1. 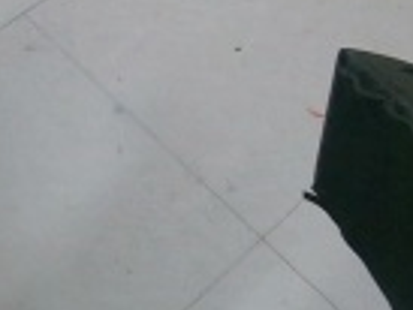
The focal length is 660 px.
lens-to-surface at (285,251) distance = 17 cm.
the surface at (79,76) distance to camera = 18 cm.
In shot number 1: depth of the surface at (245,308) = 16 cm.
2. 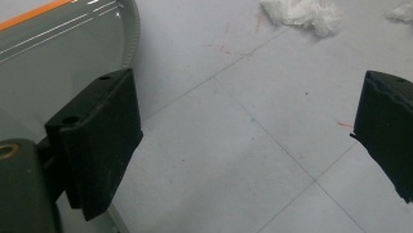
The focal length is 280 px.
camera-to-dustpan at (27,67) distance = 21 cm.
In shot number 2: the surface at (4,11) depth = 24 cm.
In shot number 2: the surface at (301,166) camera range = 15 cm.
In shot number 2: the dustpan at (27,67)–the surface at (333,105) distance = 21 cm.
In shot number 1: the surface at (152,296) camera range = 15 cm.
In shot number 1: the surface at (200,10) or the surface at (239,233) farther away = The surface at (200,10).
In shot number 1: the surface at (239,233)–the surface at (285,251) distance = 1 cm.
